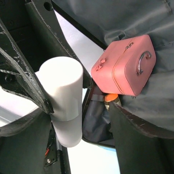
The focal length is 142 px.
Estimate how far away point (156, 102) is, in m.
0.433
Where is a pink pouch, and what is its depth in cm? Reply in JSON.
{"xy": [123, 69], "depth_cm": 39.3}
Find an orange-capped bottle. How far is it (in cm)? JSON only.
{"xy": [111, 97], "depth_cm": 49.8}
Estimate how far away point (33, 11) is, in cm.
12.0
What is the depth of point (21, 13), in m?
0.122
